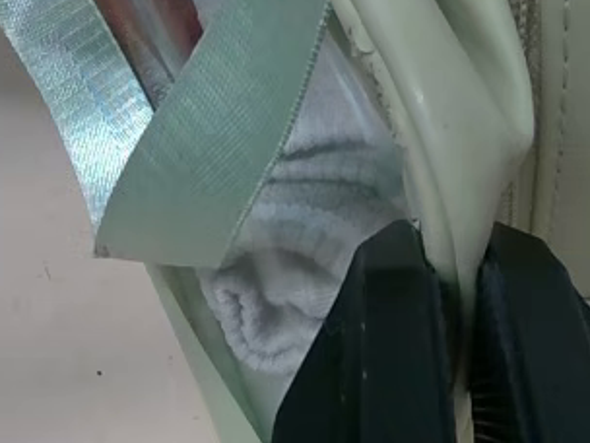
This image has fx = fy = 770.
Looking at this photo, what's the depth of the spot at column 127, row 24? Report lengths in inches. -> 7.4
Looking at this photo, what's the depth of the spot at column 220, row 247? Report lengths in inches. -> 5.0
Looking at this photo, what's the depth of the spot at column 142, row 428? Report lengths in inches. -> 8.0
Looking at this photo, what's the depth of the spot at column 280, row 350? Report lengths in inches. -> 6.4
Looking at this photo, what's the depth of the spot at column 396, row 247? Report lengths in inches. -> 3.2
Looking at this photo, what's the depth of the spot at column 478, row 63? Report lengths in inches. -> 3.4
